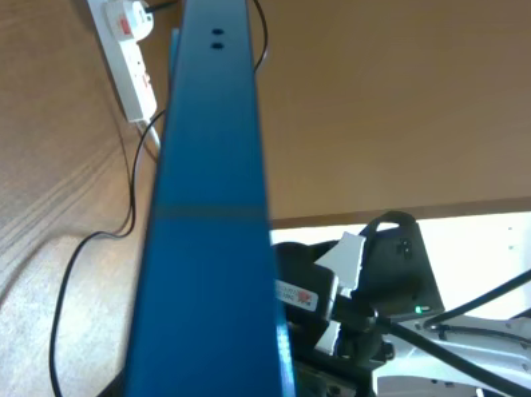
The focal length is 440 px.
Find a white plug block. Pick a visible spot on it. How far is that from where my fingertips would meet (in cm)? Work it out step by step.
Where the fingertips would meet: pixel (215, 312), depth ≈ 9.5 cm
White plug block: pixel (117, 10), depth ≈ 51.0 cm
Ahead = object depth - fingertip depth = 51.0 - 9.5 = 41.5 cm
Right of the fingertips ≈ -12.1 cm
Down from the fingertips ≈ -20.9 cm
Distance = √(ahead² + right² + down²) = √(41.5² + (-12.1)² + (-20.9)²) = 48.0 cm
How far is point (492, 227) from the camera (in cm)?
198.0
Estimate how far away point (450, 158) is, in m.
0.889
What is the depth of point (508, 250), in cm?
197.4
